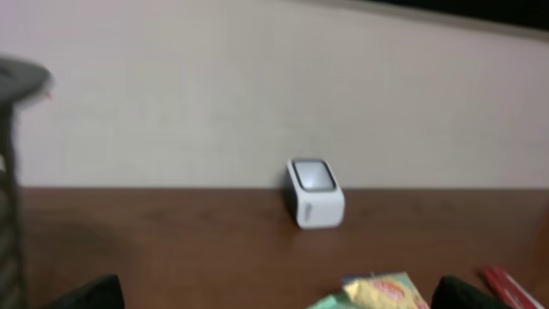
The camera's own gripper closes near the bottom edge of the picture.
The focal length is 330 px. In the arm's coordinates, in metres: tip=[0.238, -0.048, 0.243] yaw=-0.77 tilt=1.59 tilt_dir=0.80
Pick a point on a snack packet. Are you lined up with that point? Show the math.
Snack packet: pixel (386, 294)
Where the gripper would land, going straight down: below the image
Gap right in the image ≈ 0.146 m
Gap up in the image ≈ 0.196 m
Image right, in the arm's axes = (cos(yaw), sin(yaw)) = (cos(-0.77), sin(-0.77)) = (0.718, -0.696)
Image up, in the arm's axes = (-sin(yaw), cos(yaw)) = (0.696, 0.718)
Move = gap right × image right + gap up × image up = 0.146 × (0.718, -0.696) + 0.196 × (0.696, 0.718) = (0.241, 0.039) m
Target = tip + move = (0.238, -0.048) + (0.241, 0.039) = (0.479, -0.009) m
Distance to move = √(0.241² + 0.039²) = 0.244 m
Lined up (within 0.02 m)? 0.244 ≥ 0.02, so no
